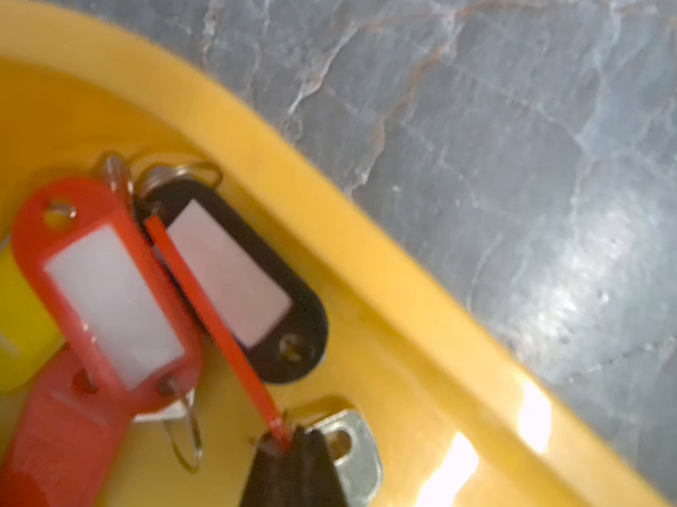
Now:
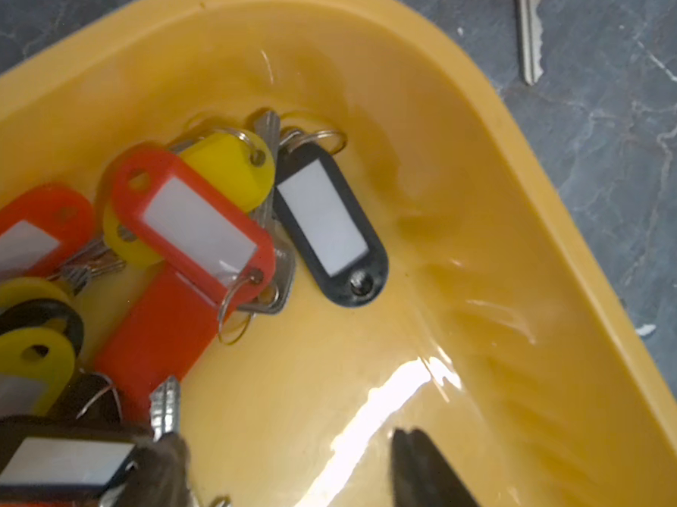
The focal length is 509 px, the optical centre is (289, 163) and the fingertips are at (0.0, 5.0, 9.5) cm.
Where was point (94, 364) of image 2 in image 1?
out of view
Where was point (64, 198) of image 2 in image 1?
out of view
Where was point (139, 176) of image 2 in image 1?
out of view
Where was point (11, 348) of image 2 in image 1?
out of view
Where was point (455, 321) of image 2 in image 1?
[431, 376]
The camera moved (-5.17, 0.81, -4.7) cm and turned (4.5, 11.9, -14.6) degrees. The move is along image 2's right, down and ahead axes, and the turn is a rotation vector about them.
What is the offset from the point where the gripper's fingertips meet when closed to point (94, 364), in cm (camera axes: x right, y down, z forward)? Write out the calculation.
Match in image 1: out of view, so can't triangulate
Depth by eye: about 13.3 cm
Right of the camera: about -5.1 cm
Down from the camera: about 4.9 cm
From the fingertips = (right, down, depth) - fingertips = (-5.1, 4.9, 13.3) - (0.0, 5.0, 9.5) = (-5.1, -0.1, 3.8) cm
Would the fingertips close on that exact spot? no
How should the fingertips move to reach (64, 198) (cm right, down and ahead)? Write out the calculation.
Match in image 1: out of view, so can't triangulate
Depth by eye: about 12.2 cm
Right of the camera = (x - centre x) * depth / focal length = (64 - 289) * 12.2 / 509 = -5.4 cm
Down from the camera = (y - centre y) * depth / focal length = (198 - 163) * 12.2 / 509 = 0.8 cm
From the fingertips = (right, down, depth) - fingertips = (-5.4, 0.8, 12.2) - (0.0, 5.0, 9.5) = (-5.4, -4.2, 2.7) cm
Would the fingertips close on that exact spot? no
